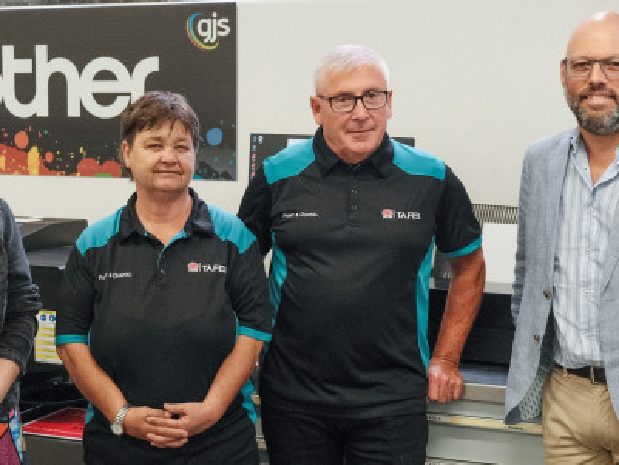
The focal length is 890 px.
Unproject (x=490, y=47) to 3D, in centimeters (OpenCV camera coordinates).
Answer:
(49, -50, 242)

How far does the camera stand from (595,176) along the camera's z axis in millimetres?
1714

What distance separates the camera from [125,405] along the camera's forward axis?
1.66m

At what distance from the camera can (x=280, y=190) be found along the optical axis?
1854 millimetres

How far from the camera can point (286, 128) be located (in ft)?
8.59

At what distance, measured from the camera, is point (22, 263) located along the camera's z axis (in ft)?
5.75

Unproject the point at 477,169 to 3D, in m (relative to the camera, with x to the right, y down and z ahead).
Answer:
(0.46, -0.17, 2.46)

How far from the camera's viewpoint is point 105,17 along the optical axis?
8.96 ft

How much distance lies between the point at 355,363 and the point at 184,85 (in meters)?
1.24

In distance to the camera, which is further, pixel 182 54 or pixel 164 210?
pixel 182 54

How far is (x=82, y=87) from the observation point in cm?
277

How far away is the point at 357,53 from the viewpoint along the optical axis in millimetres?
1786

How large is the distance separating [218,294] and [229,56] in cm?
116

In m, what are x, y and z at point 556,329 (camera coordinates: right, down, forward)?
(0.48, 0.19, 1.74)

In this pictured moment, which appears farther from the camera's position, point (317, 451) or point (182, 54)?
point (182, 54)

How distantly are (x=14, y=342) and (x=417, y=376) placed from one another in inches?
31.8

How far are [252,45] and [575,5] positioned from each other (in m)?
0.91

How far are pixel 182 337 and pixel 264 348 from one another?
0.83 feet

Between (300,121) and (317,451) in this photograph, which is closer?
(317,451)

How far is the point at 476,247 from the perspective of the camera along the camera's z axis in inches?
73.8

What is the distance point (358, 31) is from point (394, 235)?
94 cm
